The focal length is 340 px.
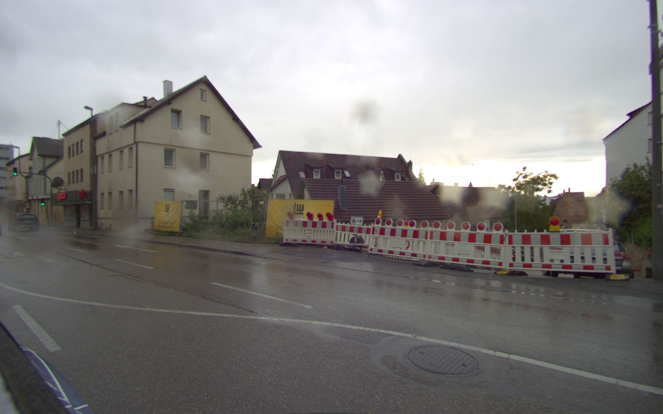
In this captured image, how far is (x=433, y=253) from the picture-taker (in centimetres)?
1200

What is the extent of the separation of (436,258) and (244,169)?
23125mm

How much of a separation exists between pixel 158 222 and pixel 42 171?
33.8m

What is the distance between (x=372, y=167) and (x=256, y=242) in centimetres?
3354

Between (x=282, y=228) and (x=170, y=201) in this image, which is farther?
(x=170, y=201)

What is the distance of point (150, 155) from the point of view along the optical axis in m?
24.1

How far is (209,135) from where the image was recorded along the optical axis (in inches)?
1086

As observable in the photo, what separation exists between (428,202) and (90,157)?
30.3 meters

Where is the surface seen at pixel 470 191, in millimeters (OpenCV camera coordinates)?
(23577, -2203, 56365)

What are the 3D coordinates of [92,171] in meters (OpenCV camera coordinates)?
(-19.61, -2.79, 28.83)

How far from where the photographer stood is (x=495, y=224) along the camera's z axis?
51.1 meters

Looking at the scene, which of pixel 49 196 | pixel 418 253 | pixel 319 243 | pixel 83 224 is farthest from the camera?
pixel 49 196

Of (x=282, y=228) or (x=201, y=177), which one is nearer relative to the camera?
(x=282, y=228)

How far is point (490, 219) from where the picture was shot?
5019 cm

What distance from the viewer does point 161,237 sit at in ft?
68.2

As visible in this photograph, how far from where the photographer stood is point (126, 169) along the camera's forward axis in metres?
25.1

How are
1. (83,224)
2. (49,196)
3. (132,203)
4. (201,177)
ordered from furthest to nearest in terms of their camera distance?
(49,196) > (83,224) > (201,177) > (132,203)

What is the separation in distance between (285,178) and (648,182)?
33.1 meters

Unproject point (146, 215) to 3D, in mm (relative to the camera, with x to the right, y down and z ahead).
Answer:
(-12418, 664, 23848)

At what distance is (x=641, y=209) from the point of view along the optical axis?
28.2 meters

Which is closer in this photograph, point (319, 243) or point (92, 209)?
point (319, 243)

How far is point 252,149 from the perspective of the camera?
30.7 metres

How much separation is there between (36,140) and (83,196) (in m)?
23.0
